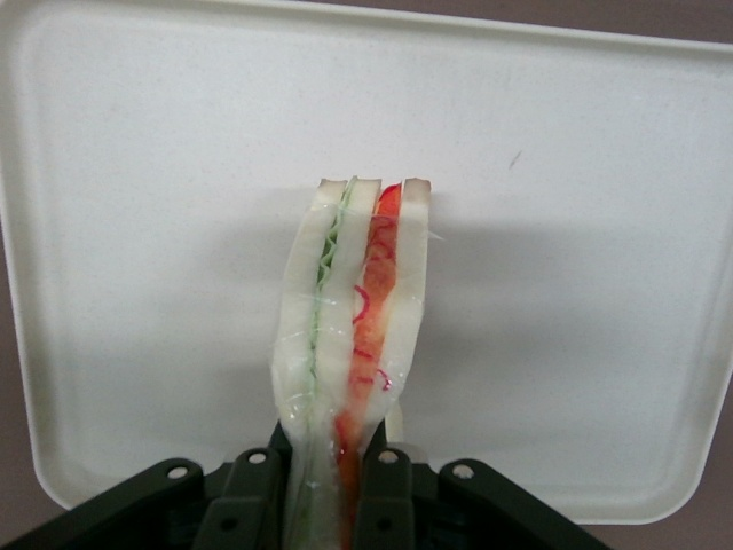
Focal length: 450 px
What's the length of the vector from the sandwich at (356, 322) to the tray at (596, 288), in millimeters? Answer: About 167 millimetres.
Measure the straight-line distance from the spot at pixel (76, 372) to the spot at pixel (686, 354). (in millimeters) Answer: About 340 millimetres.
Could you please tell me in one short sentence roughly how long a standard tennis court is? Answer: A standard tennis court is about 23.8 metres long.
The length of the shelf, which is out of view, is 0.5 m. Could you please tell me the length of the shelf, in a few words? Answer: 0.5 m
Looking at this photo, is the spot at pixel (477, 193) or the spot at pixel (672, 423) farther from where the picture was taken? Answer: The spot at pixel (672, 423).
Identify the one closer to the camera: the sandwich at (356, 322) or the spot at pixel (76, 372). Answer: The sandwich at (356, 322).
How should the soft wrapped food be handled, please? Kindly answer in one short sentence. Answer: Grip it gently so the soft bread and filling don't get squashed.
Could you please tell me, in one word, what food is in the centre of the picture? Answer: Sandwich
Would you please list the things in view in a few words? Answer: Wrapped sandwich, white tray, black gripper fingers
